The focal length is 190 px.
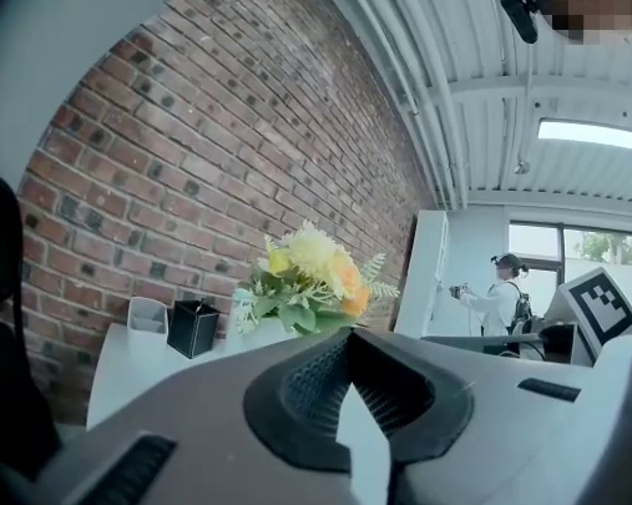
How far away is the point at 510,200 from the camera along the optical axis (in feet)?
5.75

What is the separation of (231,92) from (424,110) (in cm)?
149.2

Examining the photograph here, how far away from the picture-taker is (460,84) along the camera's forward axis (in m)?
1.02

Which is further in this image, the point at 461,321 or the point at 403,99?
the point at 461,321

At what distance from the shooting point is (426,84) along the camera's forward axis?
3.760ft

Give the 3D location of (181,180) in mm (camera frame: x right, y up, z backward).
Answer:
(-372, 188, -452)

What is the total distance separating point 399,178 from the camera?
1.39 metres

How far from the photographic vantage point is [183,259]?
1.614 feet

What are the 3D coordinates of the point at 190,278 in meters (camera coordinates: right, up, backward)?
(-0.363, -0.077, -0.509)

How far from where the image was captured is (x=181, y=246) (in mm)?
483

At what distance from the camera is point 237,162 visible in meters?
0.55

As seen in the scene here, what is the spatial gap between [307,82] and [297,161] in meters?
0.38

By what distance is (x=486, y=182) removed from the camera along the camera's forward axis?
1914 millimetres

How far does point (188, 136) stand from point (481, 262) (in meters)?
3.00

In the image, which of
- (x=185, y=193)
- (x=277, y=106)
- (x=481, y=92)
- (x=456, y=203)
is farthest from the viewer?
(x=456, y=203)

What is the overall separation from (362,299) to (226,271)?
1.697ft

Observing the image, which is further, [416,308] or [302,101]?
[416,308]

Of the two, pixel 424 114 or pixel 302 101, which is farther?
pixel 424 114

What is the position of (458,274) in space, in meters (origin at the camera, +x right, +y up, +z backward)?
(1.881, -0.330, -2.081)

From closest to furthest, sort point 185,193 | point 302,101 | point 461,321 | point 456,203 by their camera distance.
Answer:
point 185,193
point 302,101
point 461,321
point 456,203

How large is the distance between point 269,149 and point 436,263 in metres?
1.58

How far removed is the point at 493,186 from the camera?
1.92 metres

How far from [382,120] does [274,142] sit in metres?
0.94
